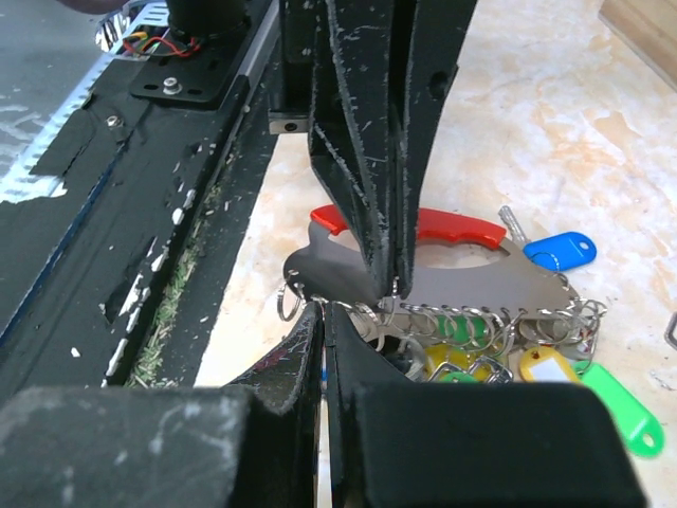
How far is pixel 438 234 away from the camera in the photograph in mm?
238

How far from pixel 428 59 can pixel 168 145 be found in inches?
8.55

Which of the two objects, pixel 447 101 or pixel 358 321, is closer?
pixel 358 321

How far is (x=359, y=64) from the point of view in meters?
0.128

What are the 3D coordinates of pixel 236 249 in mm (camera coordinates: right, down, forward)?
(-65, -5, 266)

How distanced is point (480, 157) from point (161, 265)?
0.721 ft

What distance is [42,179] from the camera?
0.876 ft

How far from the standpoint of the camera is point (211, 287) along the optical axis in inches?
9.89

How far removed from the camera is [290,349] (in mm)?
99

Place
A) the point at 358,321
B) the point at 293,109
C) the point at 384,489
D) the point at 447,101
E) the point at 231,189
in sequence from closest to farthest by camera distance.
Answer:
the point at 384,489
the point at 358,321
the point at 293,109
the point at 231,189
the point at 447,101

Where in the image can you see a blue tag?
(560, 251)

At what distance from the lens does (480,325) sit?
0.182 metres

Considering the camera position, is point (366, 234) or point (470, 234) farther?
point (470, 234)

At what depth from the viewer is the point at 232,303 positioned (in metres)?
0.228

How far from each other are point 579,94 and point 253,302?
0.973 ft

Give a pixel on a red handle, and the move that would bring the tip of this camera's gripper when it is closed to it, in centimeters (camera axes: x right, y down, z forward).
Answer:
(443, 224), offset (6.4, -3.9, 8.9)

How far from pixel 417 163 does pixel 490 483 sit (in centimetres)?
13.0

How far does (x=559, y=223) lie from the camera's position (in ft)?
0.838

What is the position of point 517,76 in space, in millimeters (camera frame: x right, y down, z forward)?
(147, -148, 336)
